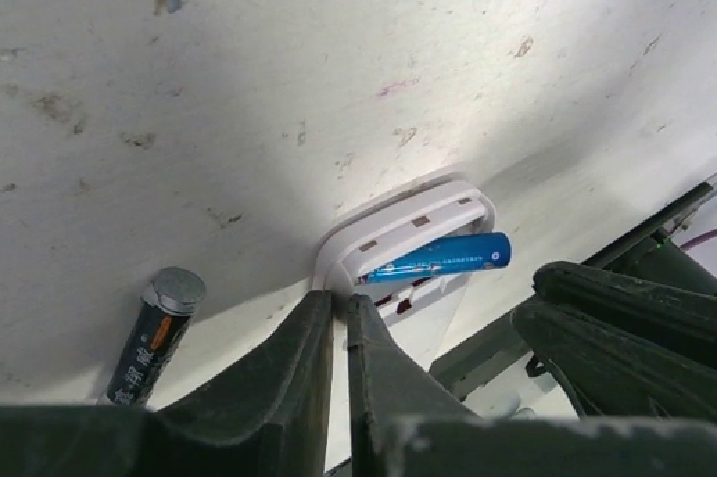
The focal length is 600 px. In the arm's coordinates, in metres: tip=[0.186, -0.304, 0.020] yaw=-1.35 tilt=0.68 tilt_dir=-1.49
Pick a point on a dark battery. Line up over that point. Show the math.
Dark battery: at (175, 293)
Where the gripper would land: (311, 268)
Gap right in the image: about -0.033 m
Gap up in the image: about 0.032 m (measured in the arm's xy plane; from this camera angle, the point appears below the landing spot)
Image right, in the arm's axes = (cos(yaw), sin(yaw)) = (cos(-1.35), sin(-1.35)) = (0.219, -0.976)
Image up, in the arm's axes = (-sin(yaw), cos(yaw)) = (0.976, 0.219)
Move = gap right * image right + gap up * image up = -0.033 * (0.219, -0.976) + 0.032 * (0.976, 0.219) = (0.024, 0.039) m
New position = tip + move = (0.186, -0.304) + (0.024, 0.039) = (0.210, -0.265) m
Length of the move = sqrt(0.024^2 + 0.039^2) = 0.046 m
Lined up to begin with (within 0.02 m)? 0.046 >= 0.02, so no
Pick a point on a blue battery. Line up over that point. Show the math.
Blue battery: at (476, 251)
Where the gripper would land: (311, 268)
Gap right in the image: about 0.040 m
Gap up in the image: about -0.005 m (measured in the arm's xy plane; from this camera angle, the point appears above the landing spot)
Image right, in the arm's axes = (cos(yaw), sin(yaw)) = (cos(-1.35), sin(-1.35)) = (0.219, -0.976)
Image up, in the arm's axes = (-sin(yaw), cos(yaw)) = (0.976, 0.219)
Move = gap right * image right + gap up * image up = 0.040 * (0.219, -0.976) + (-0.005) * (0.976, 0.219) = (0.004, -0.040) m
New position = tip + move = (0.186, -0.304) + (0.004, -0.040) = (0.190, -0.344) m
Length of the move = sqrt(0.004^2 + (-0.040)^2) = 0.040 m
Lined up to begin with (within 0.02 m)? 0.040 >= 0.02, so no
